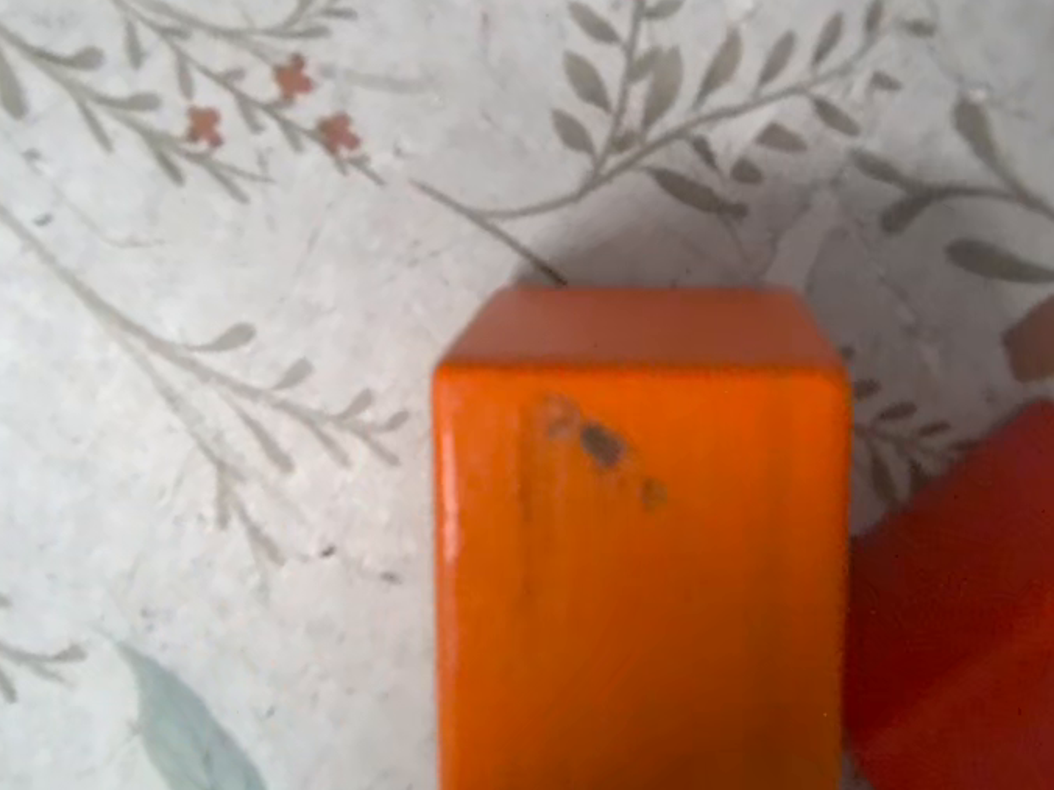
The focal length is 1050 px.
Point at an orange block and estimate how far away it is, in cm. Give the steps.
Position in the image: (635, 418)
Opposite edges: (438, 717), (838, 717)
Size in the image = 838 - 438 = 400 px
Actual size ~ 3.0 cm
Distance = focal length * actual size / size in the image = 1050 * 3.0 / 400 = 7.9 cm
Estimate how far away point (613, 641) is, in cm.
7.7
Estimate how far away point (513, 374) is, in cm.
7.5
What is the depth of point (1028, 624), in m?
0.08
